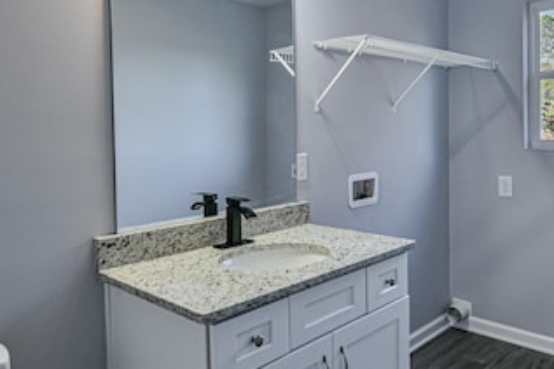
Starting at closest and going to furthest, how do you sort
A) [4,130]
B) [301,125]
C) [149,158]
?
[4,130], [149,158], [301,125]

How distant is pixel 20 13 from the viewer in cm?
148

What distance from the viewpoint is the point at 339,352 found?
5.61 feet

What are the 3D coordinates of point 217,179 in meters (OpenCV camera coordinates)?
(-0.23, -0.03, 2.03)

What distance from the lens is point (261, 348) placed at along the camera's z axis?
1474 mm

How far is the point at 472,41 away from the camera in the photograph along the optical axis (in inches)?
121

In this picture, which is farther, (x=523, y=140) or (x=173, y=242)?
(x=523, y=140)

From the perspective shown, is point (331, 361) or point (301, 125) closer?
point (331, 361)

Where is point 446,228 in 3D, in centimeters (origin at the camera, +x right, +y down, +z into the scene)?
(113, 28, 327)

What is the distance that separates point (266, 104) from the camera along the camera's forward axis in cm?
218

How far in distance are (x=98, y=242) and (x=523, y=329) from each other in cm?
257

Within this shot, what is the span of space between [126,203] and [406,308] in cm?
115

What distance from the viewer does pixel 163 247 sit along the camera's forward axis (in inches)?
72.3

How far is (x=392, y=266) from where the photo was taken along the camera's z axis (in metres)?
1.94

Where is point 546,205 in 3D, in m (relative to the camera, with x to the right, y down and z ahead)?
(1.59, 0.12, 2.86)

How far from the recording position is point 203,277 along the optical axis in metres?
1.61

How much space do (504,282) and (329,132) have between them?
1.56 m

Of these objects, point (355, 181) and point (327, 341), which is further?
point (355, 181)

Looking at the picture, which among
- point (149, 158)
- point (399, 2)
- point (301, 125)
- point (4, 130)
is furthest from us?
point (399, 2)

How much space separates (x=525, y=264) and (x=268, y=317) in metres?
2.13

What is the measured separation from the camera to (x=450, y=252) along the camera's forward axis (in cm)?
329

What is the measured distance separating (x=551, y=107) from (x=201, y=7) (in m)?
2.14

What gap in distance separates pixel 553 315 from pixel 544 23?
1718mm
